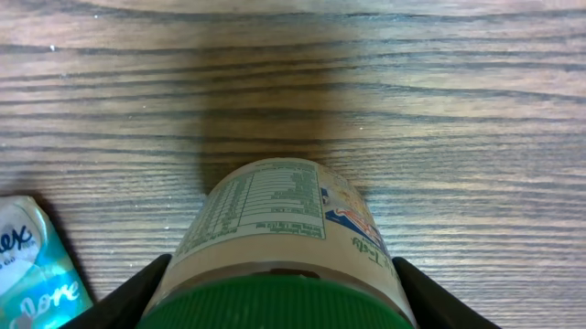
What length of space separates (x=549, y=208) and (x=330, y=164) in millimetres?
91

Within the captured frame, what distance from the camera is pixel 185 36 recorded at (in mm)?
96

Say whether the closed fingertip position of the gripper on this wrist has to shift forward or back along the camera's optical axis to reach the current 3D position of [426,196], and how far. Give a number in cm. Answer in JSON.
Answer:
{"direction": "forward", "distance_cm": 2.2}

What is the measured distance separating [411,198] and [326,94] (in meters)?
0.054

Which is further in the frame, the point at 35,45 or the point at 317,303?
the point at 35,45

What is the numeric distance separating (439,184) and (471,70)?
1.68 inches

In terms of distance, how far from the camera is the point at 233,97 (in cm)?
10.3

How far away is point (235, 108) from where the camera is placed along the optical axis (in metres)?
0.105

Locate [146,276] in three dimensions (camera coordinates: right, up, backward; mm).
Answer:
(-37, -29, -76)

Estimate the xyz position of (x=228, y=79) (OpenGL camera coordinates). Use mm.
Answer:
(-21, 28, -101)

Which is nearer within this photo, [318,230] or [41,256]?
[318,230]

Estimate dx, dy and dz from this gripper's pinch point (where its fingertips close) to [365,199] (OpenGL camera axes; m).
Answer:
(0.030, 0.020, -0.023)

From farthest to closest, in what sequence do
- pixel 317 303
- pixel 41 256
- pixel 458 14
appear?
pixel 41 256, pixel 458 14, pixel 317 303

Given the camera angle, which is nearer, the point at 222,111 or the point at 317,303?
the point at 317,303

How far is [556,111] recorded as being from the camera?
10.4 cm

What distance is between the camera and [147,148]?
0.364 ft

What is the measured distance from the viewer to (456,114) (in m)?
0.105

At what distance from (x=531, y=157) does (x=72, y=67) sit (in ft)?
0.552

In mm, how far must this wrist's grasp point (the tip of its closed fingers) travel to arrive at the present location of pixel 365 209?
32

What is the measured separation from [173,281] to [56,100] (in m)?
0.086

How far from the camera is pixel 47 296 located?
116 mm

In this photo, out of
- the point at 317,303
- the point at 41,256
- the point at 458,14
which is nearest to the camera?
the point at 317,303

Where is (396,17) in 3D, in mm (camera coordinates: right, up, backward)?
(33, 46, -93)

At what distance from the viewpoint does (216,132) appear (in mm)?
108

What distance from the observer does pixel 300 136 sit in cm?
10.8

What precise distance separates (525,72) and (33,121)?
0.174 meters

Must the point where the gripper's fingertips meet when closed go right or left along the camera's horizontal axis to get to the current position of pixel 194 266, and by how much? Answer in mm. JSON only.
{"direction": "left", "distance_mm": 20}
